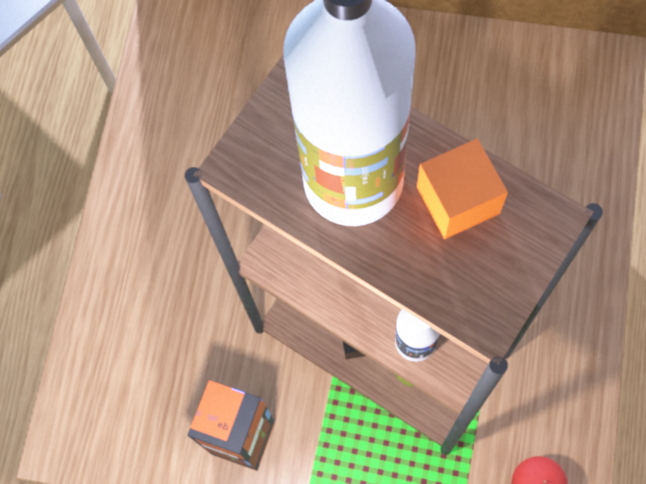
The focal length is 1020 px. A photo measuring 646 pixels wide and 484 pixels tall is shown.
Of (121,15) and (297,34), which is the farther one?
(121,15)

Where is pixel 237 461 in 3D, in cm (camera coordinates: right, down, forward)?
(-11.3, 29.1, 135.2)

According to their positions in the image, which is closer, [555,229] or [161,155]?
[555,229]

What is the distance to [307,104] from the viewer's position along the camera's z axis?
26.90 inches

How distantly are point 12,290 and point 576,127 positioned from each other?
1.367 meters

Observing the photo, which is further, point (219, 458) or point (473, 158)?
point (219, 458)

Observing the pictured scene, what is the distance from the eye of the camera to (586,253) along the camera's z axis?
1.488m

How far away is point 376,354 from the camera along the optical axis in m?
1.145

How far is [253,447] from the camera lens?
1.300 metres

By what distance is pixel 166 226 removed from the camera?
1.528 metres

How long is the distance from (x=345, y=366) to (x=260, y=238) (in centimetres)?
31.9

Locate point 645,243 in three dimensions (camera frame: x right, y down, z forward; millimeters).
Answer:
(725, 3, 2298)

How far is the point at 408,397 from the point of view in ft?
4.656

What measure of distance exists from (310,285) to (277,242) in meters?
0.066

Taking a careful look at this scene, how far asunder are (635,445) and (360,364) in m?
0.982

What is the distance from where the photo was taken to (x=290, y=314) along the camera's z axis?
1463 mm

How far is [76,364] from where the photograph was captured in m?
1.468
